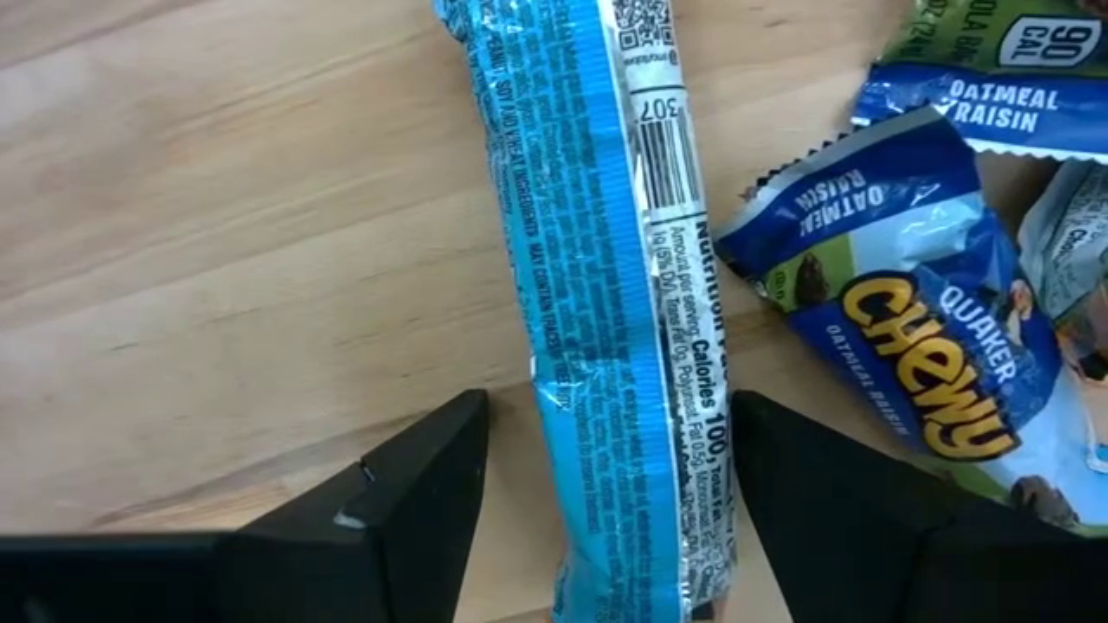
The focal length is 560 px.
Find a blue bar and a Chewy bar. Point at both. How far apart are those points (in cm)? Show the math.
Blue bar: pixel (605, 296), depth ≈ 8.7 cm
Chewy bar: pixel (883, 329), depth ≈ 8.3 cm
Difference across the image ≈ 4.2 cm
Depth difference = 8.7 - 8.3 = 0.4 cm
Total distance = √(difference across the image² + depth difference²) = √(4.2² + 0.4²) = 4.2 cm
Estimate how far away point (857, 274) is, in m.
0.083
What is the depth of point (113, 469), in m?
0.115
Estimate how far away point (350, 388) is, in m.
0.110
